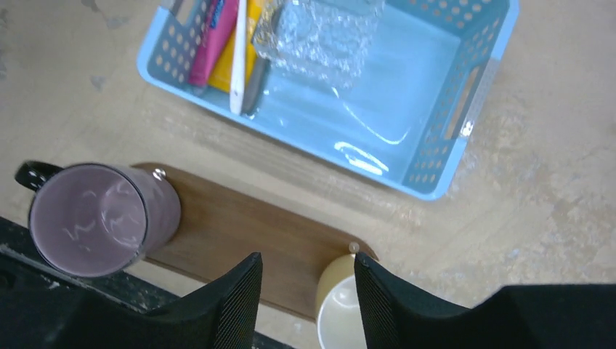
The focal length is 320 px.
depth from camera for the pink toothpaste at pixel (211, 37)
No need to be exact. About 317 mm.
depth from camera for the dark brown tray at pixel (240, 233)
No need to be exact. About 333 mm.
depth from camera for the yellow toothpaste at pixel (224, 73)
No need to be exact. About 341 mm.
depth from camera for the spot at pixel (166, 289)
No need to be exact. About 355 mm.
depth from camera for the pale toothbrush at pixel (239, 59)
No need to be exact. About 333 mm.
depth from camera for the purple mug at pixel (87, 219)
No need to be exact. About 290 mm.
